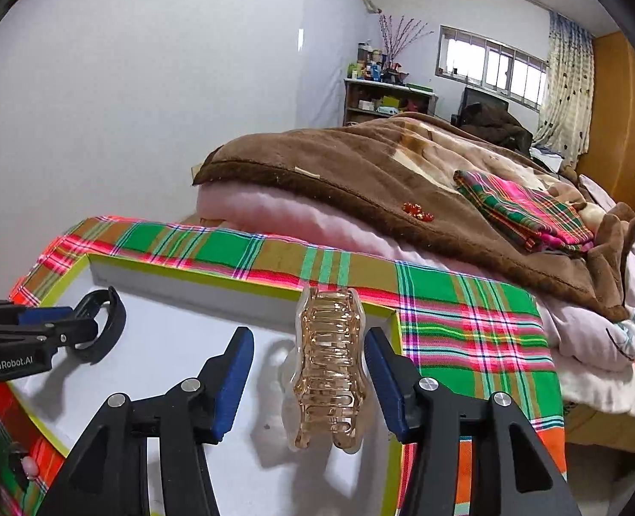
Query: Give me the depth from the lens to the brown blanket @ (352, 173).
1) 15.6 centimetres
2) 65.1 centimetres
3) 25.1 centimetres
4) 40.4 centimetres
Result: 4) 40.4 centimetres
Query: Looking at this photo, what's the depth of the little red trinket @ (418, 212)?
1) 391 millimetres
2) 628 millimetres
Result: 1) 391 millimetres
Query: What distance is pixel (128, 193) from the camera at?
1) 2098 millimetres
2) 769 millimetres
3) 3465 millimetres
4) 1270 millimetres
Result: 2) 769 millimetres
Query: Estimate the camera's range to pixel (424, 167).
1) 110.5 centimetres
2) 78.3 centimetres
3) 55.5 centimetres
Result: 3) 55.5 centimetres
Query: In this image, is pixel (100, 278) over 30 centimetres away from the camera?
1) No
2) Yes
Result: 1) No
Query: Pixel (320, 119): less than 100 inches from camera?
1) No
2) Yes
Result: 2) Yes
